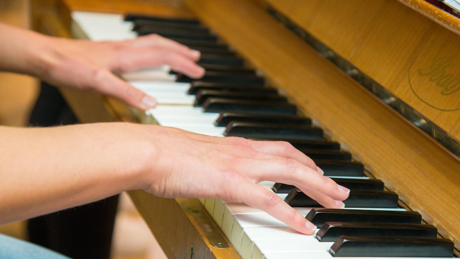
Relative to the camera, the black piano key near 391,246 sits at a depth of 49.6 centimetres.
Taking its longest dimension, the black piano key near 391,246 measures about 8.5 centimetres.
